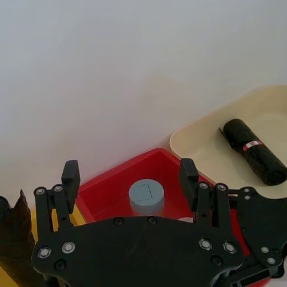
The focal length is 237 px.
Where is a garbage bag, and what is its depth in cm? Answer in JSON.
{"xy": [254, 151], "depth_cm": 43.5}
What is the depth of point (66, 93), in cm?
32.1
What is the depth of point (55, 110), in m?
0.324
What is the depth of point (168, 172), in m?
0.419
